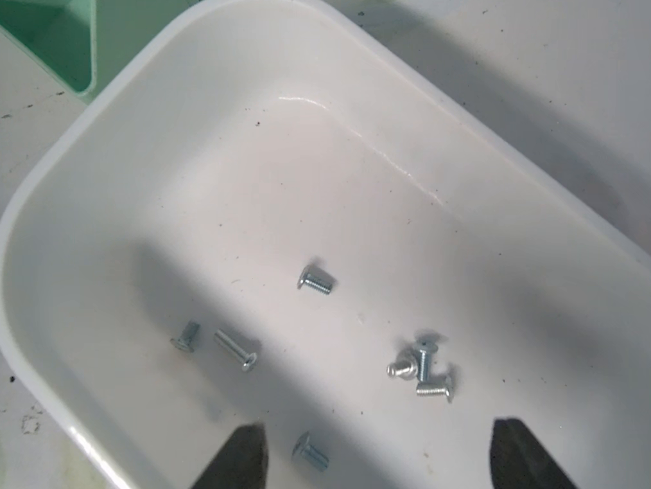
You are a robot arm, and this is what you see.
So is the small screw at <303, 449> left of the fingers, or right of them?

left

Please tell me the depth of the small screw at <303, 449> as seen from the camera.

19.9cm

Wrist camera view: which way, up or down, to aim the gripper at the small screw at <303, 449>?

down

